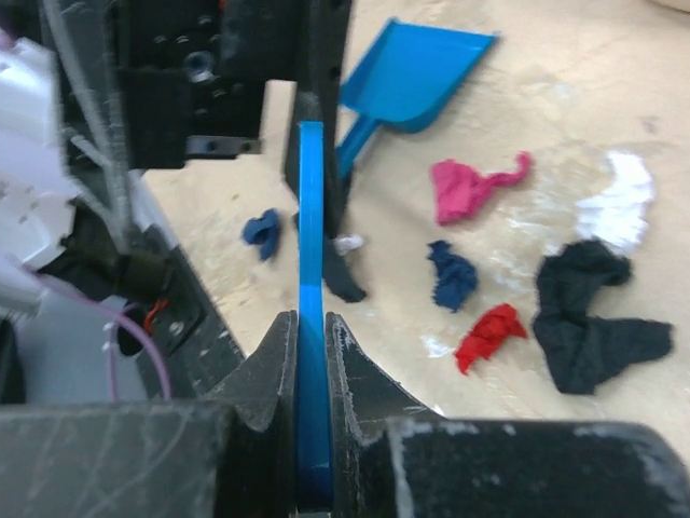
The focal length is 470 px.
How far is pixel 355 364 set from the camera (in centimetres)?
10.1

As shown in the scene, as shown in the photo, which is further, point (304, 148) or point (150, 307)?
point (150, 307)

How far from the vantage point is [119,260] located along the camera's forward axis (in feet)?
1.61

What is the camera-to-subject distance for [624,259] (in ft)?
0.95

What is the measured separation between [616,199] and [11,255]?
0.49 metres

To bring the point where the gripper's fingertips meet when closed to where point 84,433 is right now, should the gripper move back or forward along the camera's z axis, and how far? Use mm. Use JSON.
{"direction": "back", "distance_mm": 116}

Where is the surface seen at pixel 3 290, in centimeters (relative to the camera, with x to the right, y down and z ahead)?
(-56.0, 5.2, 72.9)

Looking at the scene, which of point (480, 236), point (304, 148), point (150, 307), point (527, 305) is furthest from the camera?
point (150, 307)

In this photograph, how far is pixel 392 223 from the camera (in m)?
0.41

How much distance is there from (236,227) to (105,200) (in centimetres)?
33.4

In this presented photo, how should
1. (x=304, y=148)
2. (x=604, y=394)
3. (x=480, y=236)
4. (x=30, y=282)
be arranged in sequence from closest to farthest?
1. (x=304, y=148)
2. (x=604, y=394)
3. (x=480, y=236)
4. (x=30, y=282)

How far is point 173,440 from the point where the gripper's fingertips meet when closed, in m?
0.12

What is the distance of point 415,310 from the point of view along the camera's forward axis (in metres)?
0.37

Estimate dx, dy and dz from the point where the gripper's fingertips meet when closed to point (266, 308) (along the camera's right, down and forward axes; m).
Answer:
(-0.067, 0.020, 0.312)

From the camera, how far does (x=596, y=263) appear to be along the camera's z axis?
0.29m

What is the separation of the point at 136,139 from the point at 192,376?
31.5 centimetres

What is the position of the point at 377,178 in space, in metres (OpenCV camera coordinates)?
(0.029, -0.074, 0.435)

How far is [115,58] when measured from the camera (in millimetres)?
191

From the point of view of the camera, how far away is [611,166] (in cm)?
32.0

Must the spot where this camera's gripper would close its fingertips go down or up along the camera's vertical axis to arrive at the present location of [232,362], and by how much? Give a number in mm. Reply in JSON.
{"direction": "down", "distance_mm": 74}

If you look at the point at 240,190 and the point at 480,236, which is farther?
the point at 240,190

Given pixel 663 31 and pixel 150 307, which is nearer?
pixel 663 31

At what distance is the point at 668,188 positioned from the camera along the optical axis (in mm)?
297

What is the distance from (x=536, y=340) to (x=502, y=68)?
9.12 inches

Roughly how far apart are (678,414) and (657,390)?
0.01 m

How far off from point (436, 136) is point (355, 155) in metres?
0.07

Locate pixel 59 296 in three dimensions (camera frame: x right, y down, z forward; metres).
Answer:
(-0.460, 0.060, 0.723)
